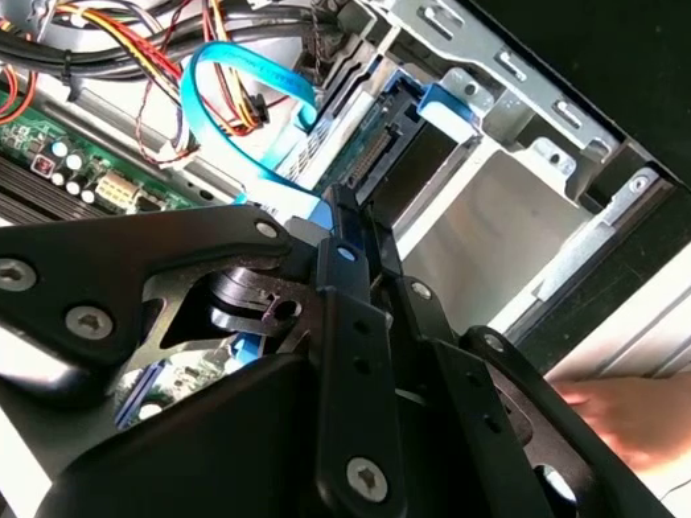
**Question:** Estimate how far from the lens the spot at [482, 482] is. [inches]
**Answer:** Roughly 3 inches

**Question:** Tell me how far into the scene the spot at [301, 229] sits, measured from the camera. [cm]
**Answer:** Roughly 14 centimeters

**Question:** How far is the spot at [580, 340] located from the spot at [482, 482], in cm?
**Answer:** Roughly 12 centimeters

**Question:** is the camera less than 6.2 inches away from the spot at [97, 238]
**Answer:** Yes

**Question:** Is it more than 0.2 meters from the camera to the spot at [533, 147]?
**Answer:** No

